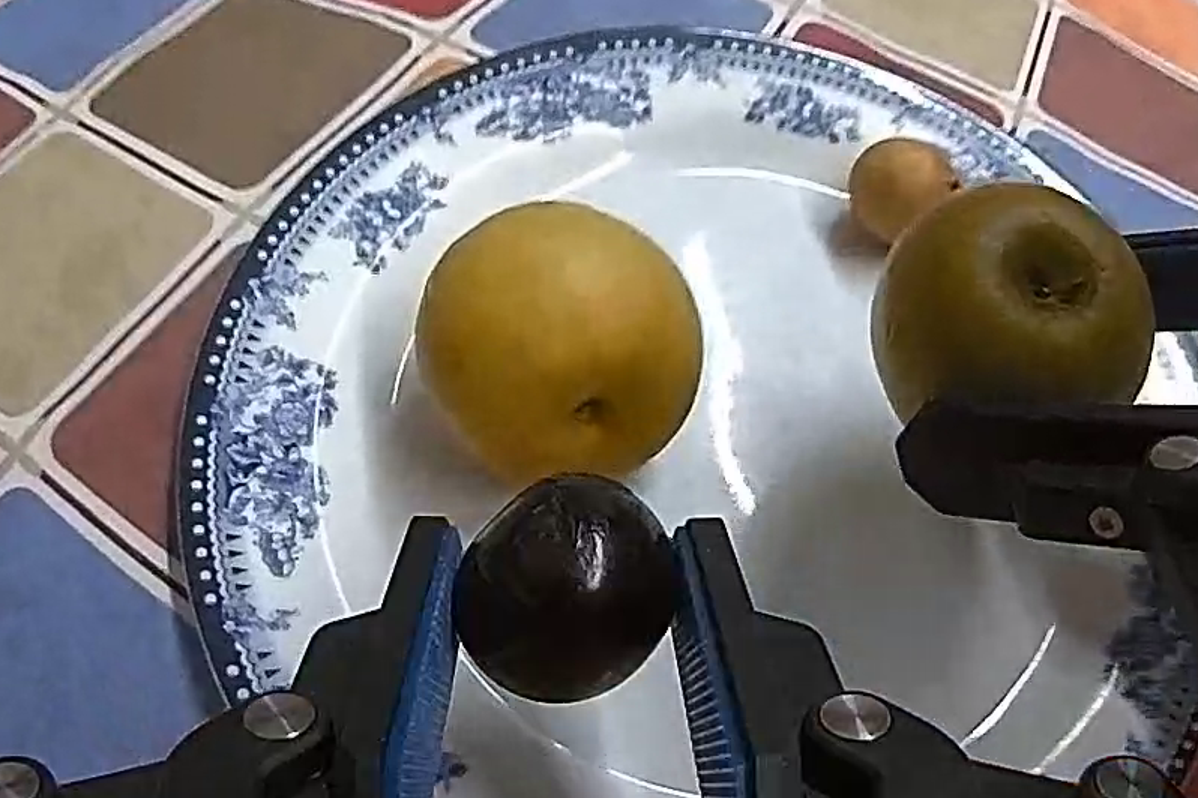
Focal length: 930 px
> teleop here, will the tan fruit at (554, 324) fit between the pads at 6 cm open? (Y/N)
Y
